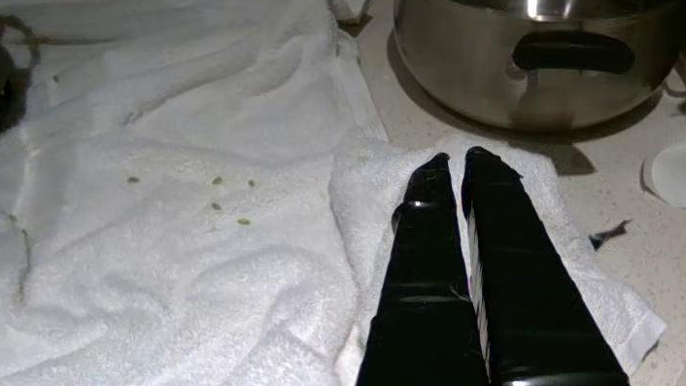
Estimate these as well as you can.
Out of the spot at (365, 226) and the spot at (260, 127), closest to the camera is the spot at (365, 226).
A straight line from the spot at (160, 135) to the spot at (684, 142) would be 415 millimetres long.
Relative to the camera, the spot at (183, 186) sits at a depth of 472 millimetres.
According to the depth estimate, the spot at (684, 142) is 472 millimetres from the camera.
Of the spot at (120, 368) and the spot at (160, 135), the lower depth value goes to the spot at (120, 368).
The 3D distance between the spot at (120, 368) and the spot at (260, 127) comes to 224 millimetres.
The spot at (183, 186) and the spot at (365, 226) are 151 millimetres apart.
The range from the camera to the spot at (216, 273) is 410 millimetres.
